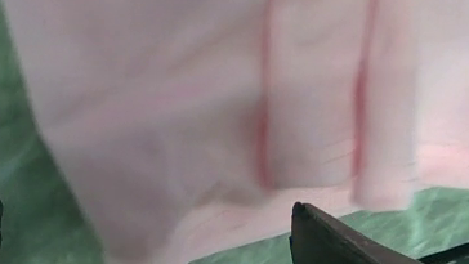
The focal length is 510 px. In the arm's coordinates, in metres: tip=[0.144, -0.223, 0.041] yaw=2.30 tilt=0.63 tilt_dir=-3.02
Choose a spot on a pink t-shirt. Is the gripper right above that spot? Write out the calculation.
Pink t-shirt: at (257, 22)
Where the gripper would land: (113, 170)
Error right in the picture: about 0.052 m
Error up in the picture: about 0.049 m
Picture right, in the arm's axes = (cos(yaw), sin(yaw)) = (cos(2.30), sin(2.30)) = (-0.666, 0.746)
Picture up, in the arm's axes = (-sin(yaw), cos(yaw)) = (-0.746, -0.666)
Move = error right * picture right + error up * picture up = 0.052 * (-0.666, 0.746) + 0.049 * (-0.746, -0.666) = (-0.071, 0.006) m
Target = tip + move = (0.144, -0.223) + (-0.071, 0.006) = (0.073, -0.217) m
Length of the move = sqrt((-0.071)^2 + 0.006^2) = 0.071 m
Lined up (within 0.02 m)? 0.071 >= 0.02, so no
